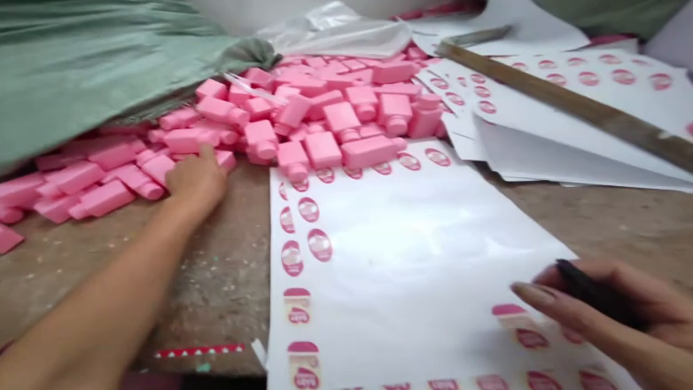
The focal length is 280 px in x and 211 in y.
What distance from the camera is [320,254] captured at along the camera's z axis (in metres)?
0.318

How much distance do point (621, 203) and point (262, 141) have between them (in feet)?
1.381

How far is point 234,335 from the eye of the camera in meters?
0.271

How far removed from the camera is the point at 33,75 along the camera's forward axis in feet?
1.095

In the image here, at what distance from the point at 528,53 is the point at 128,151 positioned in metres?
0.807

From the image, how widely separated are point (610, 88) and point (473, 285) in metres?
0.518

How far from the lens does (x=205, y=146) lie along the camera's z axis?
34.6 cm

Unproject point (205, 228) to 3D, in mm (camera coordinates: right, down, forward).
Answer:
(-181, 60, 337)

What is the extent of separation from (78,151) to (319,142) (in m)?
0.402

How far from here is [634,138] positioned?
465mm

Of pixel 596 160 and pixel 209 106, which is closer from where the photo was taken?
pixel 209 106

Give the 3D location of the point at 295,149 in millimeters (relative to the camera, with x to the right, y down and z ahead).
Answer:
(-75, -90, 405)

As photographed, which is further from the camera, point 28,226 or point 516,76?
point 516,76

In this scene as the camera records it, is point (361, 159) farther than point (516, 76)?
No

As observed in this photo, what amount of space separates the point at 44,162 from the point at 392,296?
556mm

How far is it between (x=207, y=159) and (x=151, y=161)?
0.352 ft

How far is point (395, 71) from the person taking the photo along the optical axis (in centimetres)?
53.5

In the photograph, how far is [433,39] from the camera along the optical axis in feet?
2.291

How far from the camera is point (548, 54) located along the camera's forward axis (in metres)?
0.632

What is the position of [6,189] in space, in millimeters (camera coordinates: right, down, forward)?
(-487, -2, 282)

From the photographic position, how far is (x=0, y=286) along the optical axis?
0.265 m
